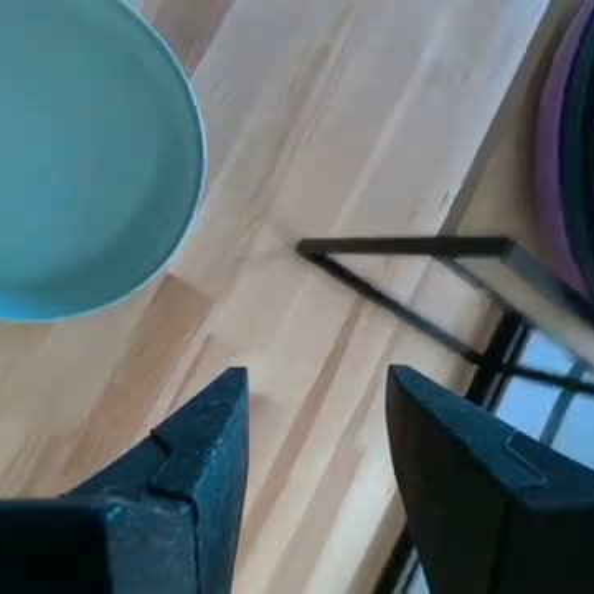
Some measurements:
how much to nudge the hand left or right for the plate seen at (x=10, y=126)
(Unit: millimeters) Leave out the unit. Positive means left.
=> +154
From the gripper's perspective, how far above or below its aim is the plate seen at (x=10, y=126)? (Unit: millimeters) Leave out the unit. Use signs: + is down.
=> -42
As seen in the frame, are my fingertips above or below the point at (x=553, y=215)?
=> below
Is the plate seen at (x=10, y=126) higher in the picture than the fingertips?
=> yes
